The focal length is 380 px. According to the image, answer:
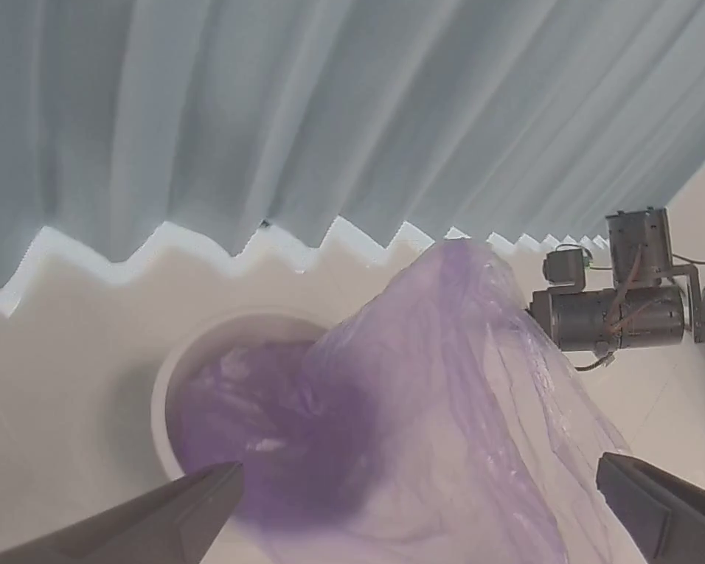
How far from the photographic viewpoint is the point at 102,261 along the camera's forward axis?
1.966 ft

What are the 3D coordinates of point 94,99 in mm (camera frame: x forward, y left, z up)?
(409, 328, 222)

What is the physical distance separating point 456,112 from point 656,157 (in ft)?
3.797

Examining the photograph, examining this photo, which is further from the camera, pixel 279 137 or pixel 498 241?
pixel 498 241

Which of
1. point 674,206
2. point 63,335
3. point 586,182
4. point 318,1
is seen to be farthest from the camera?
point 674,206

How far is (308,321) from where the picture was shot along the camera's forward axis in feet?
1.316

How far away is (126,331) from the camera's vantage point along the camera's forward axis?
21.57 inches

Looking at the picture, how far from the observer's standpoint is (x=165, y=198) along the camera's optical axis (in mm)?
645

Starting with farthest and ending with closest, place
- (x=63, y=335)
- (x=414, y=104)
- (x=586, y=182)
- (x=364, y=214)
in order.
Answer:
(x=586, y=182) > (x=364, y=214) > (x=414, y=104) > (x=63, y=335)

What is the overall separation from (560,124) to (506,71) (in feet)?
1.123

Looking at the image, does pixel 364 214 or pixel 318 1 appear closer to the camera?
pixel 318 1

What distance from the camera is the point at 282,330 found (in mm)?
405

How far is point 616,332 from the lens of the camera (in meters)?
0.264

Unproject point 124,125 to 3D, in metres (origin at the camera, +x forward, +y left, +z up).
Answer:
(0.433, 0.293, 0.193)

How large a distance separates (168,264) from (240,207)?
16.8 centimetres

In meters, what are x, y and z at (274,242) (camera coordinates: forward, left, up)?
(0.791, 0.162, 0.082)

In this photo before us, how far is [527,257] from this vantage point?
1.253 meters

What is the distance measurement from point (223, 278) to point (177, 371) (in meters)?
0.390

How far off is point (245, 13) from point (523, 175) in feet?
2.668

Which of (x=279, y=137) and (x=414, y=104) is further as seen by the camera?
(x=414, y=104)

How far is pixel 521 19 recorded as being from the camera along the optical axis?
0.521 m

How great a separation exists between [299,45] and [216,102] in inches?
6.14

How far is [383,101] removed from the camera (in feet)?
1.892
